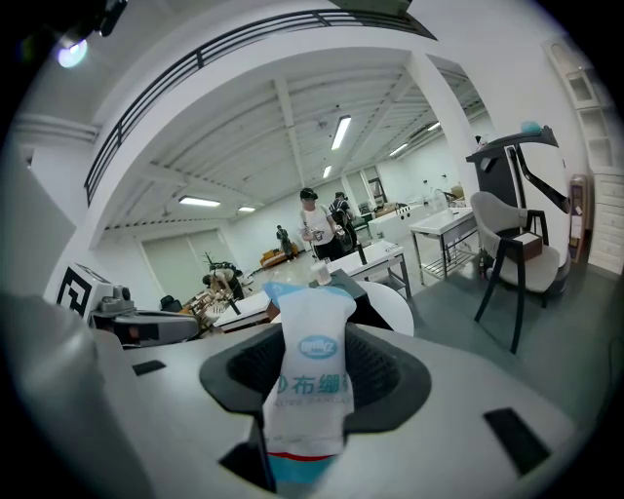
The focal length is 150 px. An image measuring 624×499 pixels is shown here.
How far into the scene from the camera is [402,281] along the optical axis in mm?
1347

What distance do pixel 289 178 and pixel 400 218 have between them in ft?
13.19

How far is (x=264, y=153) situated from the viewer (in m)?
2.85

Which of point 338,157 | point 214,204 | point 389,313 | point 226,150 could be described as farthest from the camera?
point 338,157

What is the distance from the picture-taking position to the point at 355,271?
46.91 inches

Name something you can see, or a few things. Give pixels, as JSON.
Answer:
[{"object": "packet", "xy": [312, 361]}]

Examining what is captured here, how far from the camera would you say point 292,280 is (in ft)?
14.01

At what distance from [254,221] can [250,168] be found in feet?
10.04

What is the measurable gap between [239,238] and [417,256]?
6.36 m

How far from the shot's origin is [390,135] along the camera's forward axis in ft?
13.51

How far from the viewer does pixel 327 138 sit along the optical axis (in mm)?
3294

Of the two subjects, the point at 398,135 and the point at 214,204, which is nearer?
the point at 214,204

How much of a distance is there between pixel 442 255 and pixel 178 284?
222.95 inches

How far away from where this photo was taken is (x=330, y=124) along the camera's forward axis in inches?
104.31

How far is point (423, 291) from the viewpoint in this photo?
1.29 m

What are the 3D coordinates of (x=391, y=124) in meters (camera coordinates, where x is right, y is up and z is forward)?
(2.198, 3.790, 3.246)

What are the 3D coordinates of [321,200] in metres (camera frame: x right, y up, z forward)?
(0.216, 2.312, 6.212)

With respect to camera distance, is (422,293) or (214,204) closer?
(422,293)
